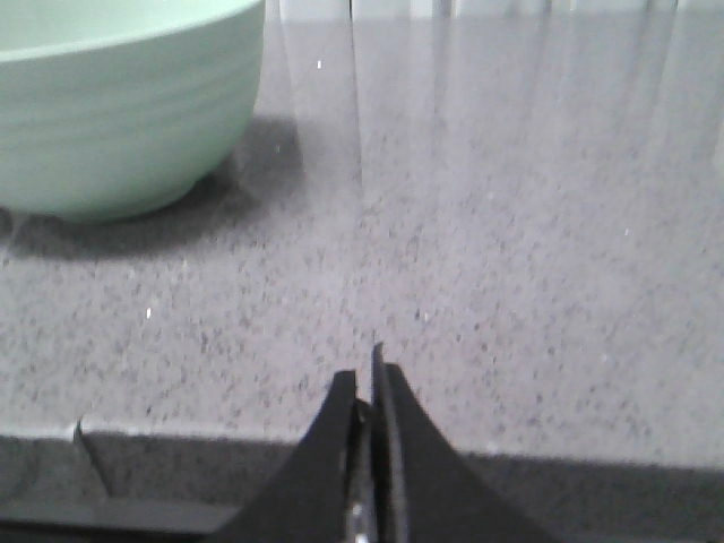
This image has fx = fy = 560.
How far forward must the end effector still travel before its fingertips come level with the bowl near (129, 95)? Answer in inches. A rough figure will do. Digits only. 5
For the bowl, what's the left/right correction for the gripper? Answer in inches. A rough figure will do. 4 left
Is the bowl higher or lower than the gripper's aim point in the wrist camera, and by what distance? Answer in inches. A rough figure will do. 2 up
